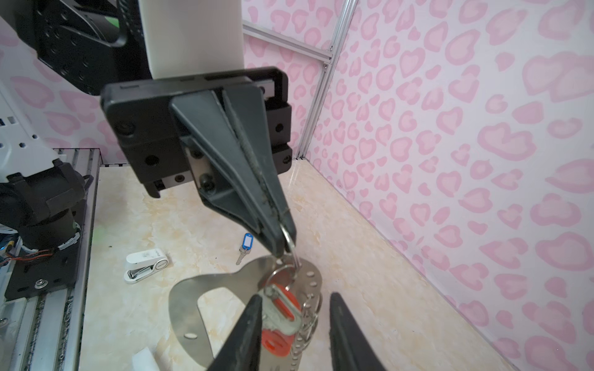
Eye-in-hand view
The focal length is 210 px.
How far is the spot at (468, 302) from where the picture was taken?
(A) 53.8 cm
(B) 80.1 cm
(A) 53.8 cm

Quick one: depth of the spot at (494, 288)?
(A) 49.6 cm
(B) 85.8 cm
(A) 49.6 cm

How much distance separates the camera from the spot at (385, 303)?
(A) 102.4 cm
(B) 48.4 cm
(B) 48.4 cm

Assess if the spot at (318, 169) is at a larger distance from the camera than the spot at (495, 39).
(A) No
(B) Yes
(B) Yes

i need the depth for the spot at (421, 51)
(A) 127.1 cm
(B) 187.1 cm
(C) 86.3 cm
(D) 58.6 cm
(D) 58.6 cm

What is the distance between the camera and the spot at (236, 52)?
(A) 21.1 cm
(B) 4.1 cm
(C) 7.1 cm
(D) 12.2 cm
(D) 12.2 cm

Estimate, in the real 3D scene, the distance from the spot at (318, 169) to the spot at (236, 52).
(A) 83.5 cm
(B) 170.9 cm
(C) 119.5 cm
(A) 83.5 cm

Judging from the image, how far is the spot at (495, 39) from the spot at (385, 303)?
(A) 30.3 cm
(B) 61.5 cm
(B) 61.5 cm

